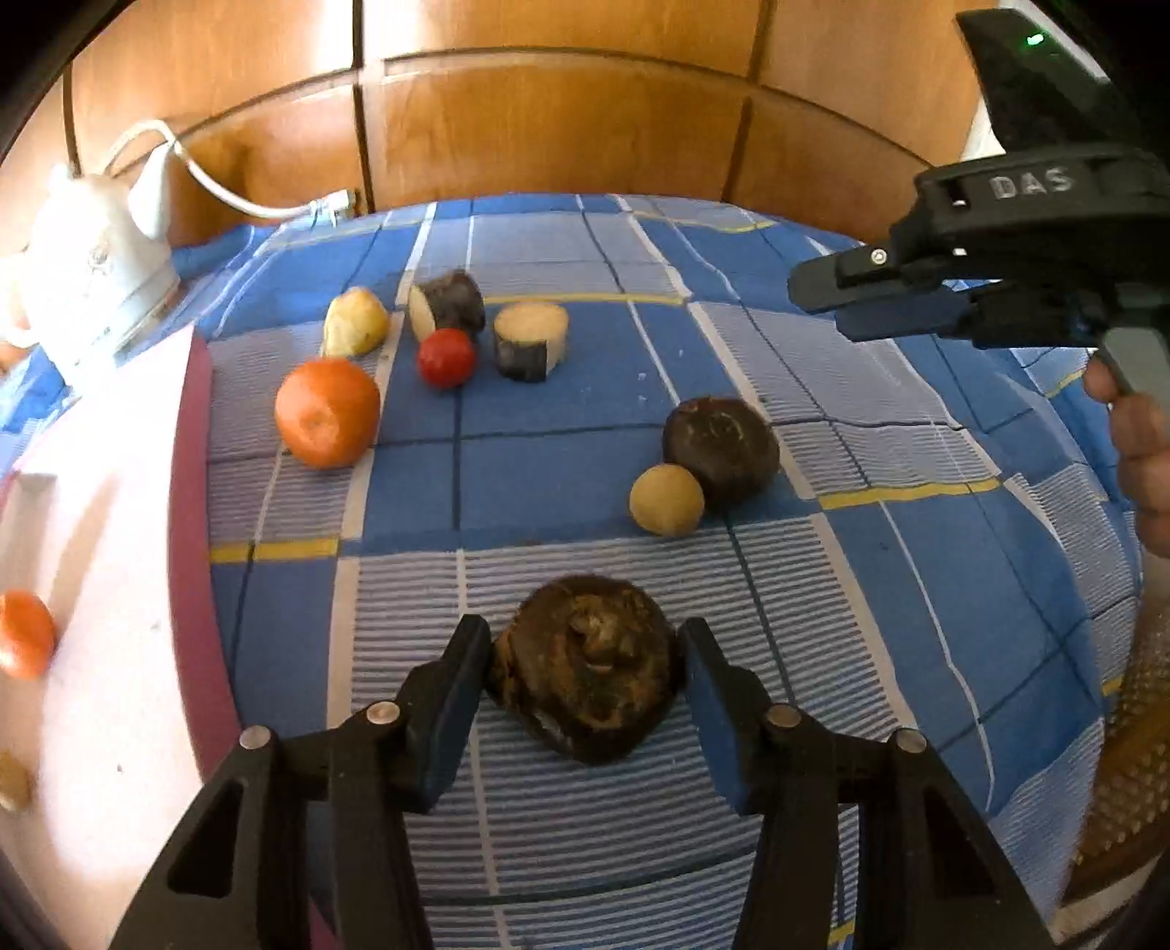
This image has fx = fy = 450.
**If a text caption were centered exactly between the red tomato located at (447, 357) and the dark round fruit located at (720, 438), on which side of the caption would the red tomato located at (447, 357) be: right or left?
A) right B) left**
B

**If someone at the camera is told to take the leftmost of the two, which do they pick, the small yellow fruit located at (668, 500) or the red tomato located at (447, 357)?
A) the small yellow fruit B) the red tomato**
B

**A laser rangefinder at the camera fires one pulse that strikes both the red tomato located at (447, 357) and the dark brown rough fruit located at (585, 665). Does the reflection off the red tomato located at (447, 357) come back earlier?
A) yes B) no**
B

